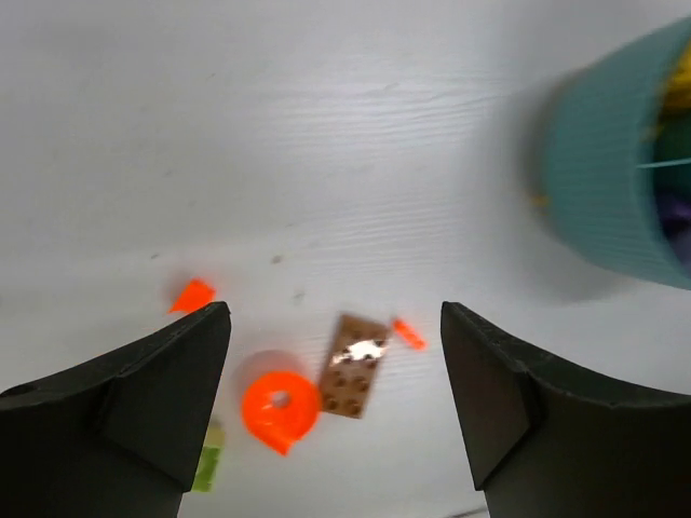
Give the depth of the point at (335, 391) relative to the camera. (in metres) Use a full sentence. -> The camera is separated from the point at (335, 391) by 0.271 meters.
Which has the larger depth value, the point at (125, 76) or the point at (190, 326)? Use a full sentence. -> Of the point at (125, 76) and the point at (190, 326), the one sitting further away is the point at (125, 76).
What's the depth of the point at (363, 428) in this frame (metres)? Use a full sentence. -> The point at (363, 428) appears at a camera distance of 0.289 meters.
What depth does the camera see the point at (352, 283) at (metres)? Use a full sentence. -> Measured from the camera, the point at (352, 283) is 0.272 meters away.
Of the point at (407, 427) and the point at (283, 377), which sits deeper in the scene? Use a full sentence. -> Comparing how far the point at (407, 427) and the point at (283, 377) are from the camera, the farther is the point at (407, 427).
